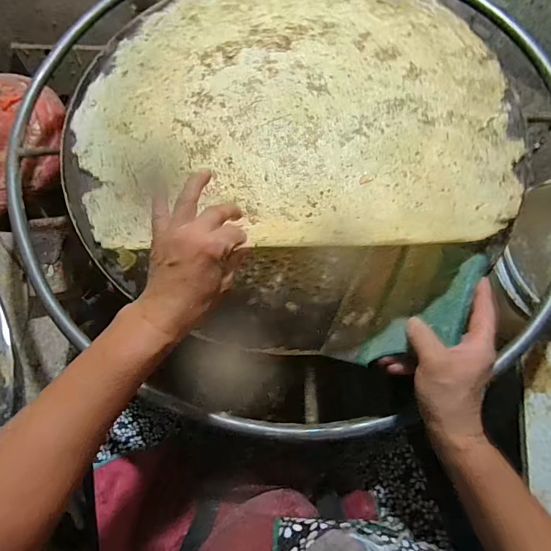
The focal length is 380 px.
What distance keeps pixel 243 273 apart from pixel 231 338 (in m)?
0.079

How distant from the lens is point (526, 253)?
761 millimetres

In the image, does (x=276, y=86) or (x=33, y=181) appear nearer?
(x=276, y=86)

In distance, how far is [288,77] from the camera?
555mm

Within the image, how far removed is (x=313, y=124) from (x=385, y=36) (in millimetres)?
203

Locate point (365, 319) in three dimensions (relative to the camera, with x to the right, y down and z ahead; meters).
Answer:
(0.097, 0.047, 0.425)

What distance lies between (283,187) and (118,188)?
0.224 metres

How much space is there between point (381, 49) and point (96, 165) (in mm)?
458

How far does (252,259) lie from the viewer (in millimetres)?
468

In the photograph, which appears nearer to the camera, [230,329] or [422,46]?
[230,329]

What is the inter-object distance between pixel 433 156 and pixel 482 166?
0.061m

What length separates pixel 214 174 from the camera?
0.504 metres

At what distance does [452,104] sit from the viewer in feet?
1.786

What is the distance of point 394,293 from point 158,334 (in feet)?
0.859

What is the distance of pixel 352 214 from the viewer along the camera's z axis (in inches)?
18.83

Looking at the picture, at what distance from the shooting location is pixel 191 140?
1.697 ft

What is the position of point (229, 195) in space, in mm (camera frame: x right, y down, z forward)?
(-63, -107, 490)

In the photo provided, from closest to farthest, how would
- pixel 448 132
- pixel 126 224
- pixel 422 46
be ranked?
pixel 126 224 < pixel 448 132 < pixel 422 46

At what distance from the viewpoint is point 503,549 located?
32.4 centimetres

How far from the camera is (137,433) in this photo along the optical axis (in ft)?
1.870

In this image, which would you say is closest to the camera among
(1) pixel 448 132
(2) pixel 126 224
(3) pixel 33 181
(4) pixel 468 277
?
(4) pixel 468 277

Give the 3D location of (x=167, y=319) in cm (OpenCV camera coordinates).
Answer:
(-8.9, 3.4, 30.3)
